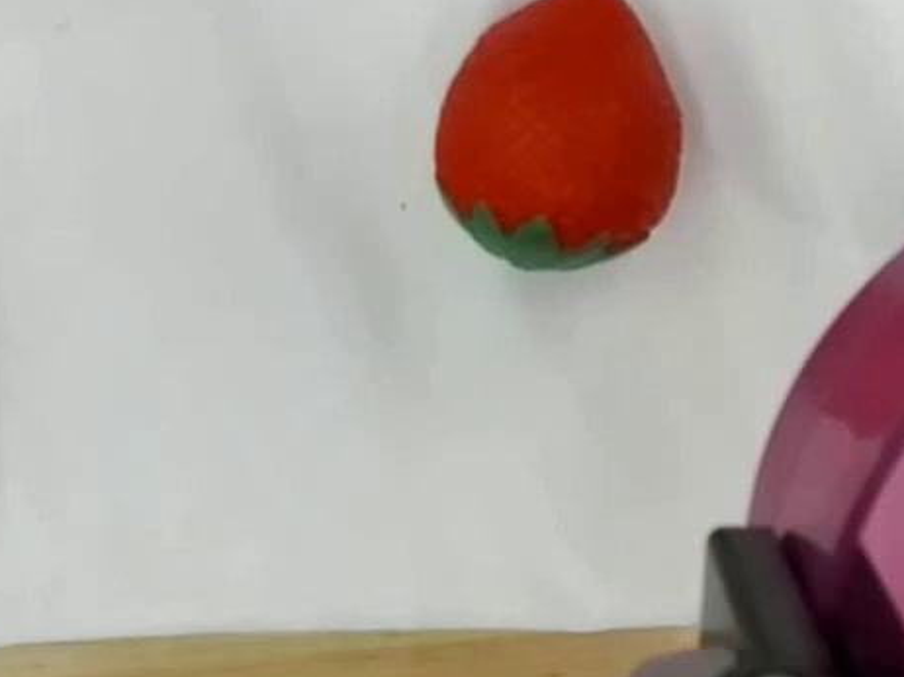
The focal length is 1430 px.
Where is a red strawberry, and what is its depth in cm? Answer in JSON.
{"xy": [558, 147], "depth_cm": 25.0}
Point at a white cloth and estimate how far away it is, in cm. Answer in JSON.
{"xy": [245, 415], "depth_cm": 31.3}
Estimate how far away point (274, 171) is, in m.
0.292
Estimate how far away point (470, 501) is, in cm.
31.8
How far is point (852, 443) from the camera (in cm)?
15.9
